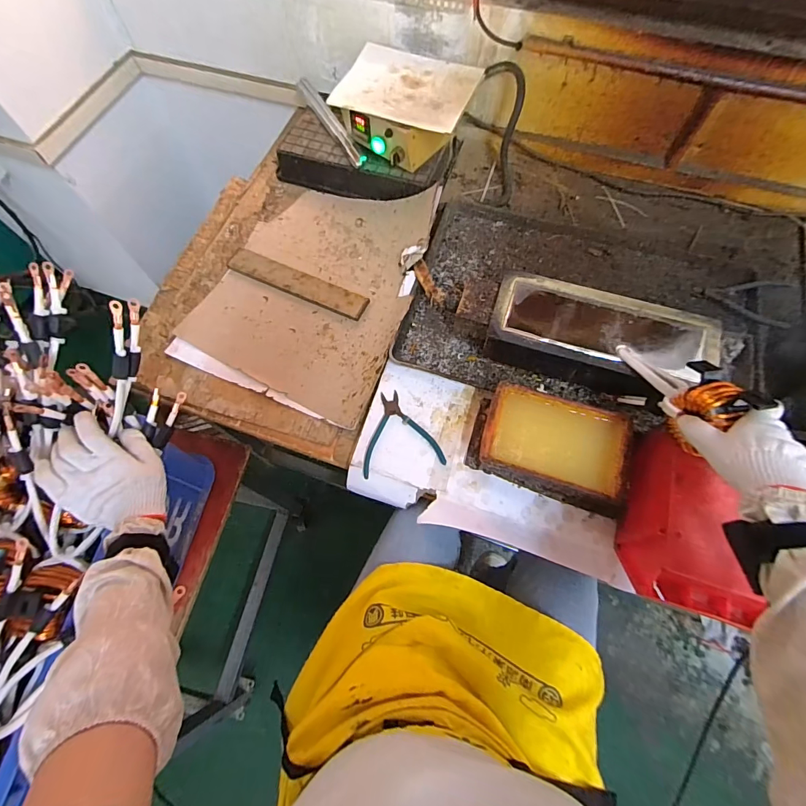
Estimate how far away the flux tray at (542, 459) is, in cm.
59.5
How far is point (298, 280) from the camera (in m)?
0.778
